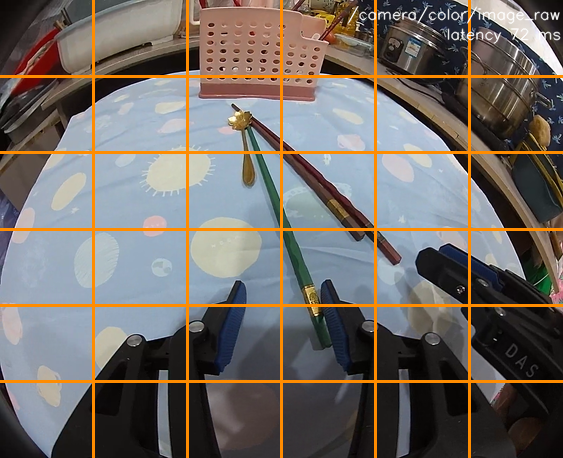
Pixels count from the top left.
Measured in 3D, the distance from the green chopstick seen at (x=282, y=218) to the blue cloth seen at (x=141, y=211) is 11.2 centimetres.
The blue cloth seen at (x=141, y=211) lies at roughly 14.4 centimetres from the camera.
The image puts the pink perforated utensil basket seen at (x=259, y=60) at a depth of 23.3 centimetres.
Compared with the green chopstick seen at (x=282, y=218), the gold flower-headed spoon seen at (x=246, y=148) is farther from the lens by 4.6 centimetres.
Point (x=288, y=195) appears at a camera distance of 17.4 centimetres.
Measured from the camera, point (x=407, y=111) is 38.9 centimetres away.
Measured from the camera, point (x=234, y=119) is 21.8 centimetres away.
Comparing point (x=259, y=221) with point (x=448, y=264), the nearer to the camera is point (x=448, y=264).
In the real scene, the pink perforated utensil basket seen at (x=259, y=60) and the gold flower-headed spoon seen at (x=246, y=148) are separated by 15.7 centimetres, point to point.
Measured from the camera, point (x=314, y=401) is 9.3 centimetres away.
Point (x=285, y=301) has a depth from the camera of 12.6 centimetres.
